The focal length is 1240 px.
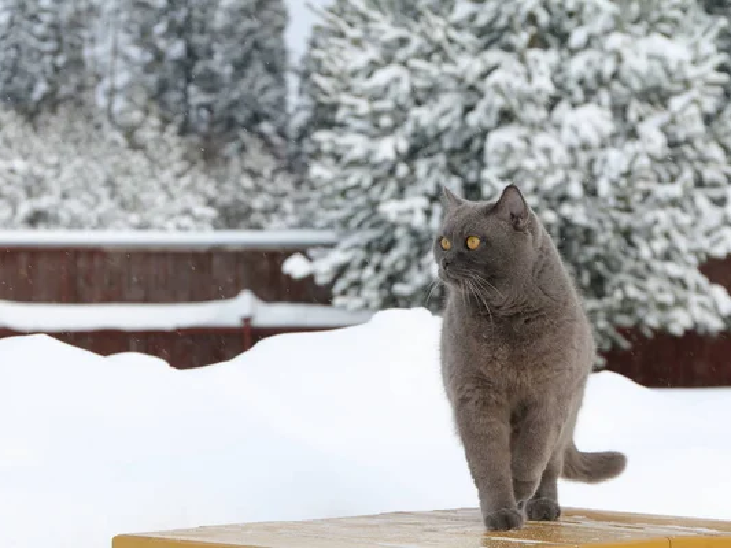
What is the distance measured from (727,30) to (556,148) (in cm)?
1034

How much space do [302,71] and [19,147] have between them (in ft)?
27.7

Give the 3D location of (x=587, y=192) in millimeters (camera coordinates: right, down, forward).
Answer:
(2480, -911, 13827)

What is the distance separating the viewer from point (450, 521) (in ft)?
13.9

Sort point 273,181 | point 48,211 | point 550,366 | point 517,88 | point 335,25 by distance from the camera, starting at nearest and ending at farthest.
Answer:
1. point 550,366
2. point 517,88
3. point 335,25
4. point 48,211
5. point 273,181

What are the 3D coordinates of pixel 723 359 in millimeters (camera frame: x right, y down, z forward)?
(4868, 1166, 16870)

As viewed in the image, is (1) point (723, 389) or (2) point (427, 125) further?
(1) point (723, 389)

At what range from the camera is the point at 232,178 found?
32805 millimetres

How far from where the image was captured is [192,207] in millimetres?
29969

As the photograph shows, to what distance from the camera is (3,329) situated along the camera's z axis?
54.4ft

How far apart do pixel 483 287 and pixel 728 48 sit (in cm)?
1997

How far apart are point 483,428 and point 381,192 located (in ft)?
34.0

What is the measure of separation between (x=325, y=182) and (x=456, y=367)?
36.6 feet

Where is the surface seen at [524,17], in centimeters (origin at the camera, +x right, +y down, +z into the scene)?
(175, -282, 1360)

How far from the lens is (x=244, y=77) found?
35868 mm

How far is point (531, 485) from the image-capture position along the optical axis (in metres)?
4.01

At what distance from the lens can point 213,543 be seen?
3.37m

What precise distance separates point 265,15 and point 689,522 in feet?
113

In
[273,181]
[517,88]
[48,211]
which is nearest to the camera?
[517,88]

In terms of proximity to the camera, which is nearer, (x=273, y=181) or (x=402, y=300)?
(x=402, y=300)

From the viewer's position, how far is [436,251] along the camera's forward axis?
13.3ft

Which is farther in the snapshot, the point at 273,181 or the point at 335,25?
the point at 273,181

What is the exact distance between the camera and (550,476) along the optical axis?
4348 mm
